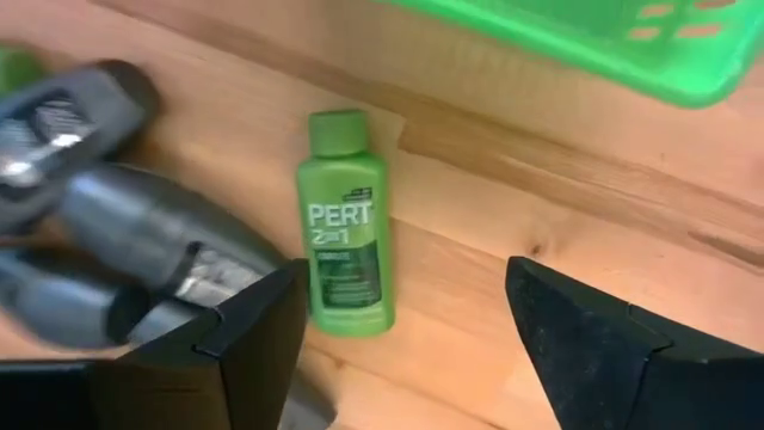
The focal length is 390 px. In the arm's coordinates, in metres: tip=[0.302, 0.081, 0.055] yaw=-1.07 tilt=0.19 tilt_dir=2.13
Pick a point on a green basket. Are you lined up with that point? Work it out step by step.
Green basket: pixel (681, 72)
Spot straight below the gripper: (432, 201)
Offset right in the image ≈ 0.060 m
Offset up in the image ≈ 0.055 m
Image right, in the arm's axes = (cos(yaw), sin(yaw)) = (cos(-1.07), sin(-1.07)) = (0.480, -0.877)
Image up, in the arm's axes = (-sin(yaw), cos(yaw)) = (0.877, 0.480)
Move = offset right × image right + offset up × image up = 0.060 × (0.480, -0.877) + 0.055 × (0.877, 0.480) = (0.077, -0.026) m
Goal = tip + move = (0.302, 0.081) + (0.077, -0.026) = (0.379, 0.055) m
Length of the move = √(0.077² + (-0.026)²) = 0.081 m
Lined up (within 0.02 m)? 0.081 ≥ 0.02, so no
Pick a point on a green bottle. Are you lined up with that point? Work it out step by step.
Green bottle: pixel (343, 174)
Spot straight below the gripper: (432, 201)
Offset right in the image ≈ -0.032 m
Offset up in the image ≈ 0.018 m
Image right, in the arm's axes = (cos(yaw), sin(yaw)) = (cos(-1.07), sin(-1.07)) = (0.480, -0.877)
Image up, in the arm's axes = (-sin(yaw), cos(yaw)) = (0.877, 0.480)
Move = offset right × image right + offset up × image up = -0.032 × (0.480, -0.877) + 0.018 × (0.877, 0.480) = (0.000, 0.037) m
Goal = tip + move = (0.302, 0.081) + (0.000, 0.037) = (0.302, 0.118) m
Length of the move = √(0.000² + 0.037²) = 0.037 m
Lined up (within 0.02 m)? 0.037 ≥ 0.02, so no
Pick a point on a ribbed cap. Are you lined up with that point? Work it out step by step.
Ribbed cap: pixel (338, 126)
Spot straight below the gripper: (432, 201)
Offset right in the image ≈ -0.036 m
Offset up in the image ≈ 0.034 m
Image right, in the arm's axes = (cos(yaw), sin(yaw)) = (cos(-1.07), sin(-1.07)) = (0.480, -0.877)
Image up, in the arm's axes = (-sin(yaw), cos(yaw)) = (0.877, 0.480)
Move = offset right × image right + offset up × image up = -0.036 × (0.480, -0.877) + 0.034 × (0.877, 0.480) = (0.013, 0.048) m
Goal = tip + move = (0.302, 0.081) + (0.013, 0.048) = (0.315, 0.129) m
Length of the move = √(0.013² + 0.048²) = 0.050 m
Lined up (within 0.02 m)? 0.050 ≥ 0.02, so no
